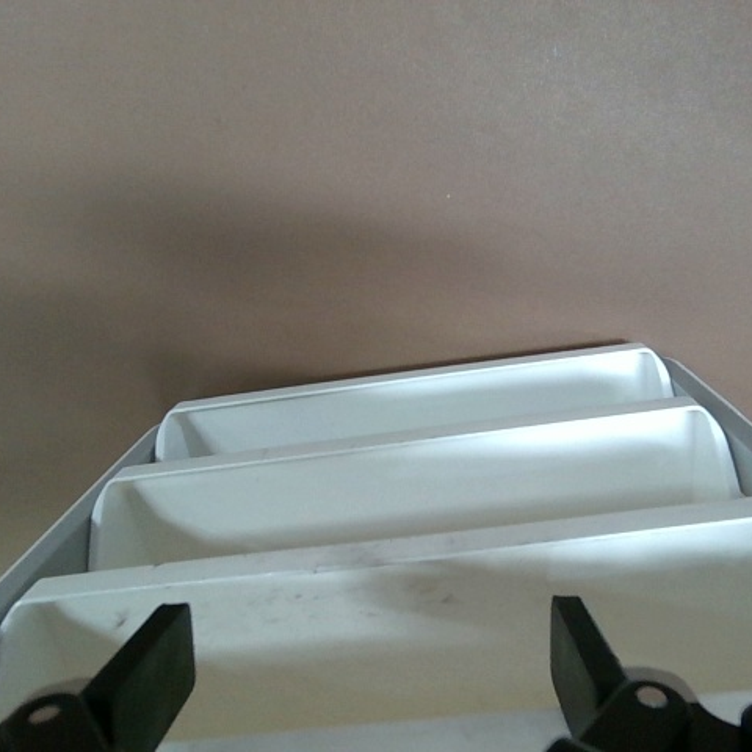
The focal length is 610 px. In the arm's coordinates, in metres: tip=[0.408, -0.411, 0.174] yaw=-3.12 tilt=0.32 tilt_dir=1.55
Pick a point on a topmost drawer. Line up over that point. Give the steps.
Topmost drawer: at (434, 398)
Where the gripper would land: (381, 546)
Error right in the image ≈ 0.020 m
Error up in the image ≈ -0.009 m, after correcting for the viewing angle (in raw pixels, the point is above the landing spot)
Image right, in the arm's axes = (cos(yaw), sin(yaw)) = (cos(-3.12), sin(-3.12)) = (-1.000, -0.022)
Image up, in the arm's axes = (-sin(yaw), cos(yaw)) = (0.022, -1.000)
Move = error right * image right + error up * image up = 0.020 * (-1.000, -0.022) + (-0.009) * (0.022, -1.000) = (-0.020, 0.009) m
New position = tip + move = (0.408, -0.411) + (-0.020, 0.009) = (0.388, -0.402) m
Length of the move = sqrt((-0.020)^2 + 0.009^2) = 0.022 m
Lined up already (within 0.02 m)? 0.022 >= 0.02, so no
